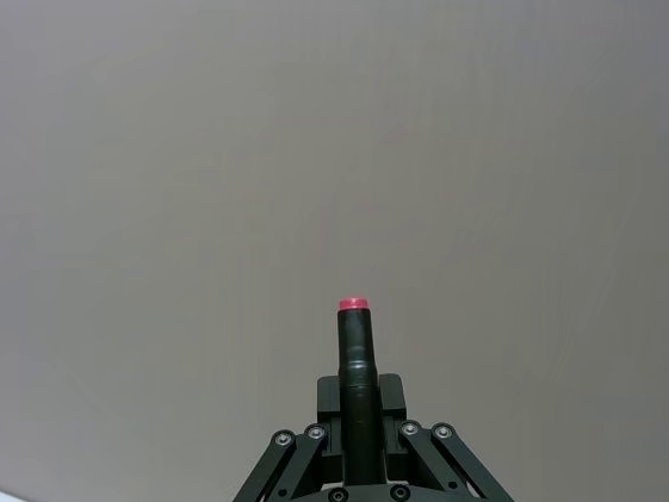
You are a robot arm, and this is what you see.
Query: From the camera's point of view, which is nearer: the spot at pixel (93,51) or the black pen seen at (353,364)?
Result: the black pen seen at (353,364)
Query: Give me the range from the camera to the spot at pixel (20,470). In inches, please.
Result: about 16.6 inches
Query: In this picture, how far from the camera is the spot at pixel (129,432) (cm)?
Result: about 36.5 centimetres
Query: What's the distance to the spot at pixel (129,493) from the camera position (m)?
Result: about 0.379 metres
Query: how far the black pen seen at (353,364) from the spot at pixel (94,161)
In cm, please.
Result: about 26.2 centimetres
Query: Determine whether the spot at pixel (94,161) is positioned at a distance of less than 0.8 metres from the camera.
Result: yes
